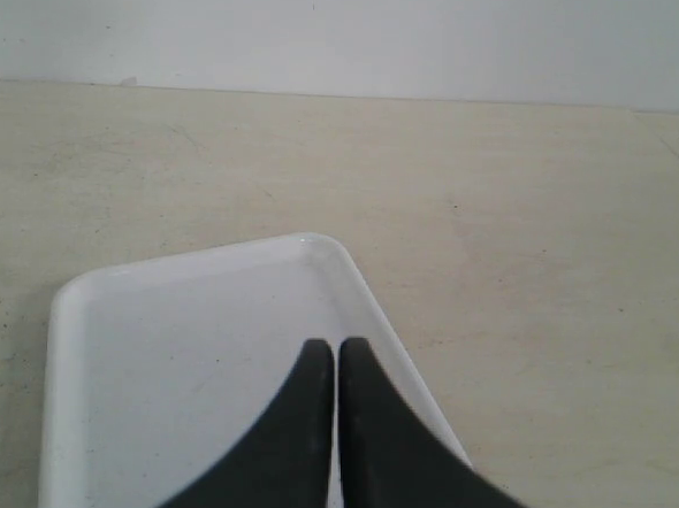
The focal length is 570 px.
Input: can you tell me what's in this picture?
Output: a dark two-fingered gripper is over an empty white tray on a worn, light wood-colored surface, with a pale wall behind.
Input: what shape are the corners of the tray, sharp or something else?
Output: smoothly rounded
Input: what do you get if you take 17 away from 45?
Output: it's 28
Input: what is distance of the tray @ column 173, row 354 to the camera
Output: Around 34.3 centimetres.
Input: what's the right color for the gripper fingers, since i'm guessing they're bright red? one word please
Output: black
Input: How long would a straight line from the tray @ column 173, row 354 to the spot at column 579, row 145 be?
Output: Around 47.9 centimetres.
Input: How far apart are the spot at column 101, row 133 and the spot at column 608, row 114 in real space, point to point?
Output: Around 57.5 centimetres.
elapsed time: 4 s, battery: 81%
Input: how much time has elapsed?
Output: 4 seconds have elapsed.
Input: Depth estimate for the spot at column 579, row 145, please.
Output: Around 60.8 centimetres.
